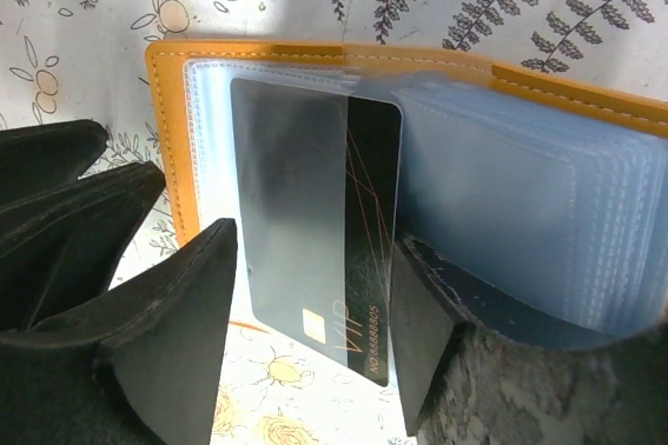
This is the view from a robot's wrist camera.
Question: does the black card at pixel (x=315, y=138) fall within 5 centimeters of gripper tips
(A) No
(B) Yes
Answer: B

